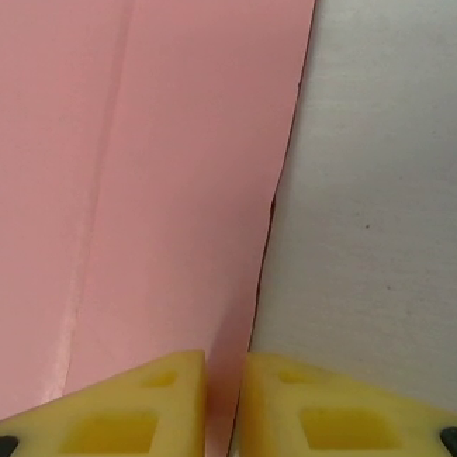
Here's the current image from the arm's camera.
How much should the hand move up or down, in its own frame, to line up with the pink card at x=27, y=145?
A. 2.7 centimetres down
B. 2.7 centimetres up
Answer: B. 2.7 centimetres up
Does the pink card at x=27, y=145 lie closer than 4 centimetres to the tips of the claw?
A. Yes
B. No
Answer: B. No
